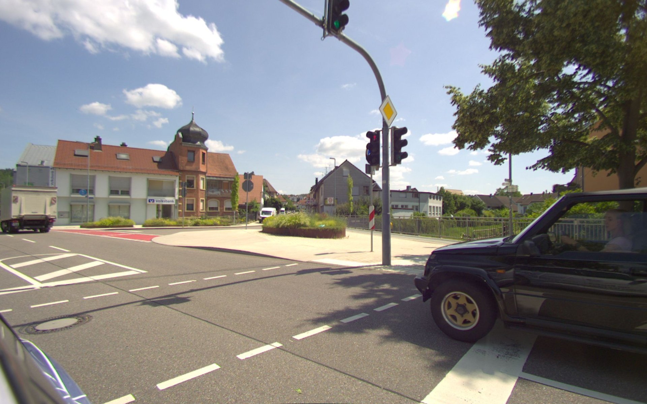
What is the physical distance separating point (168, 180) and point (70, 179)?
31.9 feet

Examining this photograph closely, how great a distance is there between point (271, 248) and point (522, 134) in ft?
28.5

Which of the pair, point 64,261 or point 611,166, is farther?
point 64,261

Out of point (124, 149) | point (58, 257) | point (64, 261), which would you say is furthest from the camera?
point (124, 149)

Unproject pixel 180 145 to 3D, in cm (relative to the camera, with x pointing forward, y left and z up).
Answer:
(4206, 1725, 668)

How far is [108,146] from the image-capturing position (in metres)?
41.7

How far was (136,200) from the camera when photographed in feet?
130

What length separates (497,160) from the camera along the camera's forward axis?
35.8 ft

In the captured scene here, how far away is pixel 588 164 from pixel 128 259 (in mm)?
13079

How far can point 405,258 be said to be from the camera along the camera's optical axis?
965 centimetres

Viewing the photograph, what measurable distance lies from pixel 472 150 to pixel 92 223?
40227mm

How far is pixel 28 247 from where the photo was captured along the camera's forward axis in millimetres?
14095

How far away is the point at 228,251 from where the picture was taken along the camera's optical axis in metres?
11.3

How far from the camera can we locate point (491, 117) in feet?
28.8

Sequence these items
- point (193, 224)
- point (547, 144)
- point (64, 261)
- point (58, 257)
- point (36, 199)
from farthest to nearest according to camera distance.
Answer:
point (193, 224), point (36, 199), point (58, 257), point (64, 261), point (547, 144)

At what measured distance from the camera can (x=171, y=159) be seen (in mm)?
44670

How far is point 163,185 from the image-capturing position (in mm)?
42384

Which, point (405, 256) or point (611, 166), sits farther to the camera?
point (405, 256)

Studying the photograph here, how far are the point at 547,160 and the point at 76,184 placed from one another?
138ft

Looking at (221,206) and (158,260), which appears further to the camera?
(221,206)

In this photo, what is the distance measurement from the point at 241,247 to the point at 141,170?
33.5m

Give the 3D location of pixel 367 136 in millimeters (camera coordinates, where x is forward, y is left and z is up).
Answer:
(8762, -1280, 1643)

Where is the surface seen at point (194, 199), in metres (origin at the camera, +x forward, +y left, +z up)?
(42.98, 15.82, 0.19)
